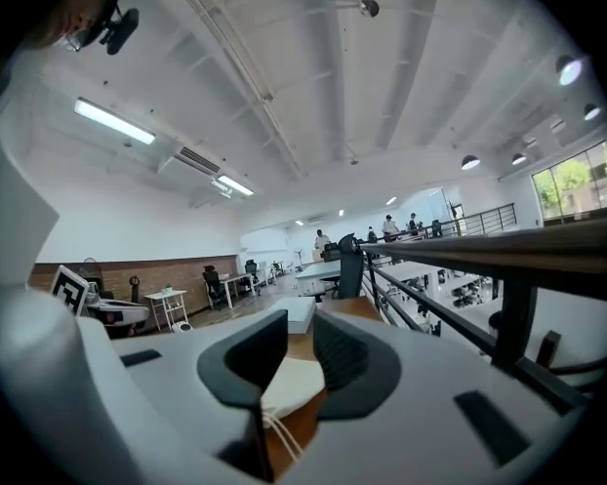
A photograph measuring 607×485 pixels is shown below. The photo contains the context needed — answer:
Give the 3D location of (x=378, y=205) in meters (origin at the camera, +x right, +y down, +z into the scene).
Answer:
(3.042, -1.492, 5.515)

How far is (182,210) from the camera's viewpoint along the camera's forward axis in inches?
116.20

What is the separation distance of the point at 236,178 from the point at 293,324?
3683mm

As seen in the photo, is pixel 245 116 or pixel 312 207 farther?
pixel 312 207

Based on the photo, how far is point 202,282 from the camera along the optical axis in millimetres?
3345

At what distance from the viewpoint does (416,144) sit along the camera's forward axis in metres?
3.427

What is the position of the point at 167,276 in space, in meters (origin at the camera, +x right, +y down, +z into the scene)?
(-2.934, 0.766, 2.451)

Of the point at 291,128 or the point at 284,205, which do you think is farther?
the point at 284,205

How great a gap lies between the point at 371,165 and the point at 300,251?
4136 millimetres

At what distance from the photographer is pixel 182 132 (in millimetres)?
1669

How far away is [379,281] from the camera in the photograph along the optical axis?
375.7 cm

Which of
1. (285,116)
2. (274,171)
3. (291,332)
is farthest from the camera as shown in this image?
(274,171)

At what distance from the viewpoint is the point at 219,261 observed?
13.297 ft

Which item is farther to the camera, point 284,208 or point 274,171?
point 284,208

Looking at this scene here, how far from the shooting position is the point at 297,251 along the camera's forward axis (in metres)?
6.155

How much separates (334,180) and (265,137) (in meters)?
2.346

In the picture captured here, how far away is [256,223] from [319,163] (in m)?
2.796

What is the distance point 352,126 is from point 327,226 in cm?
392.3

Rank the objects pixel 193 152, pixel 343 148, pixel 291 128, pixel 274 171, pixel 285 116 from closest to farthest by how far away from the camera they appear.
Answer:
pixel 193 152
pixel 285 116
pixel 291 128
pixel 343 148
pixel 274 171

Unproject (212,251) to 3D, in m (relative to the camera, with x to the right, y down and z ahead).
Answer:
(-2.578, 0.263, 3.753)

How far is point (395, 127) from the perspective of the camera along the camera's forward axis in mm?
2645

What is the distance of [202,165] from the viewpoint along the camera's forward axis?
1.947 metres

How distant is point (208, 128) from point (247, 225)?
330.8cm
